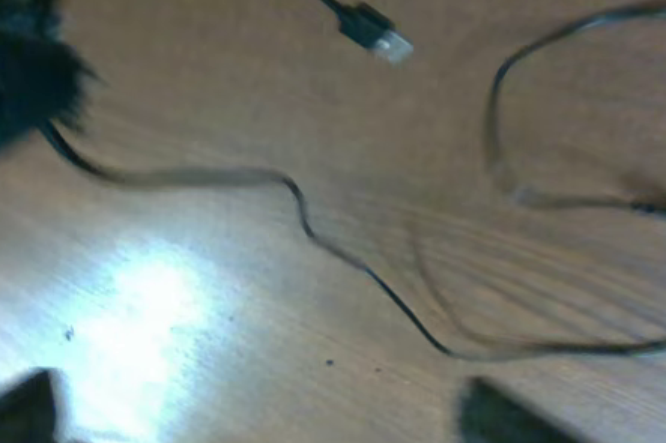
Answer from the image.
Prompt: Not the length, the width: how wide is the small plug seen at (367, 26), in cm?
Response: Approximately 1.9 cm.

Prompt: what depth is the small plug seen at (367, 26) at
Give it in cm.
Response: I'd estimate 28.2 cm.

